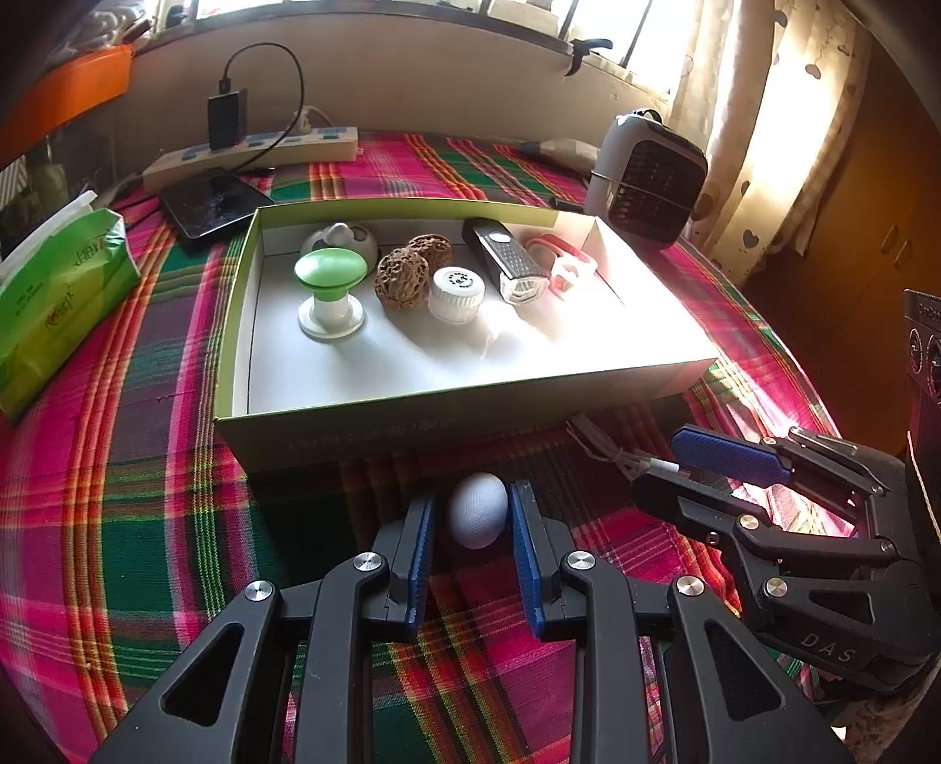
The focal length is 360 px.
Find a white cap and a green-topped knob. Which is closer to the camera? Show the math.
White cap: at (456, 294), depth ≈ 16.8 cm
Green-topped knob: at (330, 274), depth ≈ 13.9 cm
Compare the depths: 13.9 < 16.8
Closer: green-topped knob
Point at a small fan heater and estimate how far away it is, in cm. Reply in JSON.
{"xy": [653, 177], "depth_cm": 25.4}
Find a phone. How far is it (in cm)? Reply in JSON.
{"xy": [215, 200], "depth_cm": 20.4}
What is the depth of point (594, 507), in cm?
14.1
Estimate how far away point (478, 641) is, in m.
0.101
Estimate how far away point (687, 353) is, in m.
0.191
